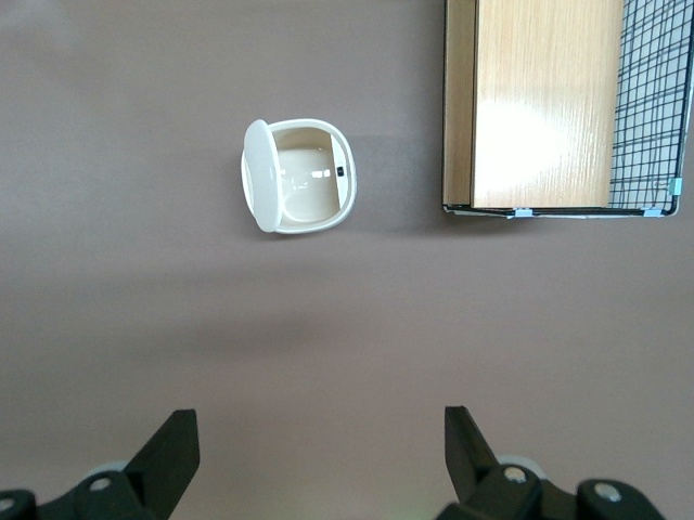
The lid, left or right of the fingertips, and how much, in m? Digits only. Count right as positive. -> -0.088
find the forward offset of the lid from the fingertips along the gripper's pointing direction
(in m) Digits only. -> 0.308
